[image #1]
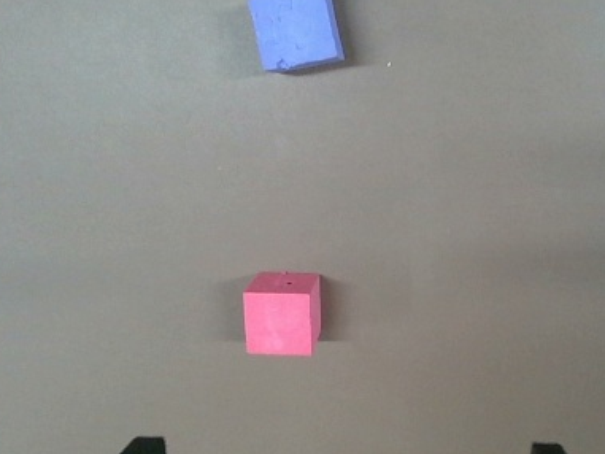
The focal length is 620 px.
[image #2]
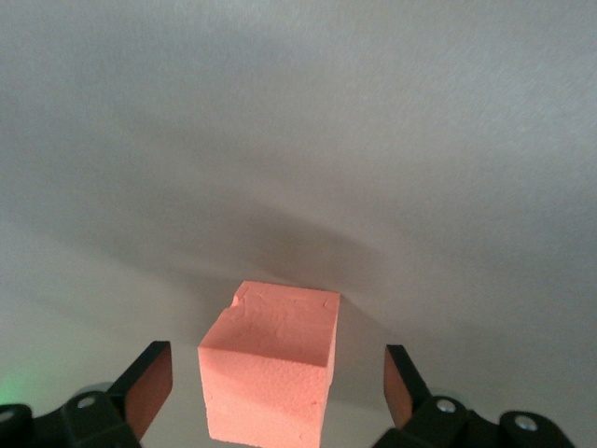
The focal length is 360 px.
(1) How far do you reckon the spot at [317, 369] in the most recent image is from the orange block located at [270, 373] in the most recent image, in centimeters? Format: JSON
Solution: {"answer_cm": 2.1}
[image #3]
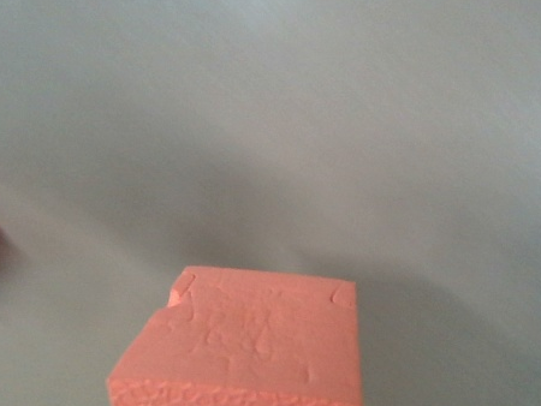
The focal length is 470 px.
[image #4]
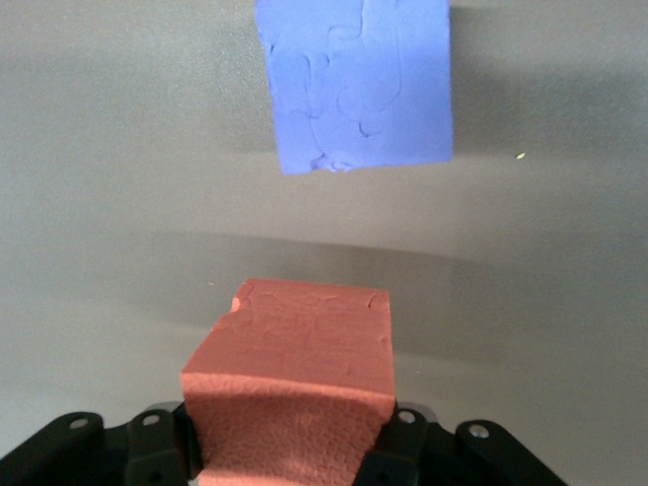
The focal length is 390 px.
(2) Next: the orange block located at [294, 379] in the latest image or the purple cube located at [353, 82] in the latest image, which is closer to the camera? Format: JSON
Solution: {"answer": "orange block"}
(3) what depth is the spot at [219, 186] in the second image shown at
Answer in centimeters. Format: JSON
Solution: {"answer_cm": 19.7}
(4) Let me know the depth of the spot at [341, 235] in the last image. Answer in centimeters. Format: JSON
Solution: {"answer_cm": 21.5}
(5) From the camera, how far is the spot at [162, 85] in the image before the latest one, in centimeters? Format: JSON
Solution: {"answer_cm": 24.6}
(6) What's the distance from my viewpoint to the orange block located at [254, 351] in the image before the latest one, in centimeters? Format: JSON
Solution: {"answer_cm": 11.9}
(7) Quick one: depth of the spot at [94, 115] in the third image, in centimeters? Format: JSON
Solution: {"answer_cm": 25.9}
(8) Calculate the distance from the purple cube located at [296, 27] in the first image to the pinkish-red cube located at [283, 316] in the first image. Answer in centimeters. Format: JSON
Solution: {"answer_cm": 24.5}
